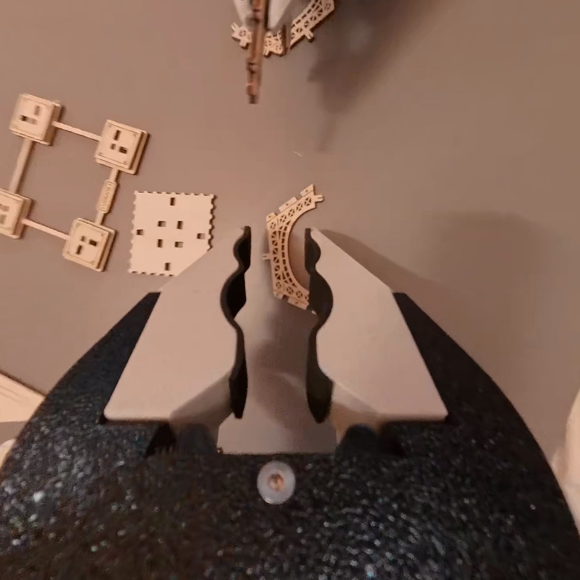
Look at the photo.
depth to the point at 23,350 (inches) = 7.4
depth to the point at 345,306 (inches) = 3.6
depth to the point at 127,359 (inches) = 2.9
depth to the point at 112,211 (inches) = 7.0
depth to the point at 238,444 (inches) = 7.0
